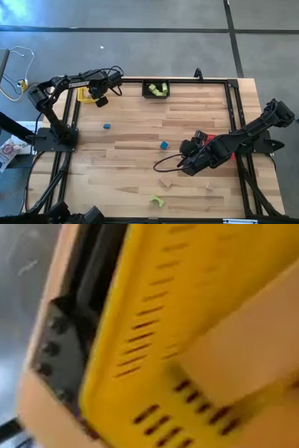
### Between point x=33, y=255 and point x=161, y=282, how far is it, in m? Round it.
It comes to 1.8 m.

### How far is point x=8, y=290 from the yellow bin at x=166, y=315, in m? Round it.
I'd say 2.0 m.

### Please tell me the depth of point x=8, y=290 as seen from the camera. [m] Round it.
Estimated at 2.1 m.

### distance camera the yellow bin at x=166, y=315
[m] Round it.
It's roughly 0.2 m from the lens.

